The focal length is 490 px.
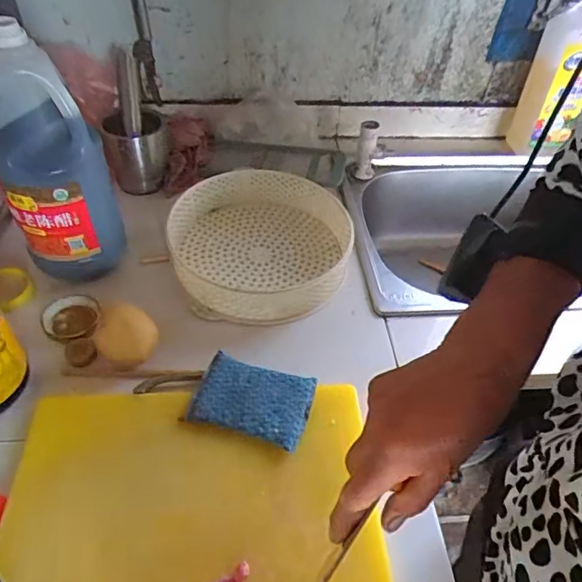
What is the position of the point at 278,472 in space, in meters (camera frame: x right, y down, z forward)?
(-0.012, 0.167, 0.446)

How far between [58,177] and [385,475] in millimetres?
451

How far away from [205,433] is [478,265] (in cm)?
29.5

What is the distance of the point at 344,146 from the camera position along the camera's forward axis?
3.131ft

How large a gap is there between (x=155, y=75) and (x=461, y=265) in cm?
69.3

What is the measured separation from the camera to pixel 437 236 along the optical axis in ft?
3.240

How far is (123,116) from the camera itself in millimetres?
754

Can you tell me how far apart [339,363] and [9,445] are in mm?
373

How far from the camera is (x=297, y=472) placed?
446 millimetres

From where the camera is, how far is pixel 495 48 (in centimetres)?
85.6

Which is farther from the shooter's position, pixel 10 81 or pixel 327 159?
pixel 327 159

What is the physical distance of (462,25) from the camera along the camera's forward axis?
0.820 metres

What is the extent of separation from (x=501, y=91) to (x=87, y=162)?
0.757 metres

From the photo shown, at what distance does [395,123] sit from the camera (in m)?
0.939

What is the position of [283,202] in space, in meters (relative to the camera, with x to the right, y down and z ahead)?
(-0.012, -0.137, 0.748)

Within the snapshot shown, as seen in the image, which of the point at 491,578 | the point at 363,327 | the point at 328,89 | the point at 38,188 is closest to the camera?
the point at 491,578

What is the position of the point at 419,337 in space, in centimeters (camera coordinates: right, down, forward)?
(16.4, 5.9, 61.8)

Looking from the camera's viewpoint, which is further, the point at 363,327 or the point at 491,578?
the point at 363,327

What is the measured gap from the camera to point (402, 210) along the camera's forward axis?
0.941m

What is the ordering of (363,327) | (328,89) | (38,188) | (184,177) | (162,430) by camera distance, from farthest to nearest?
(328,89)
(184,177)
(363,327)
(38,188)
(162,430)

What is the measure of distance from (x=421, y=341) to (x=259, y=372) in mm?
223

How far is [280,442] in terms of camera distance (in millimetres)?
465

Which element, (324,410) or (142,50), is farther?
(142,50)
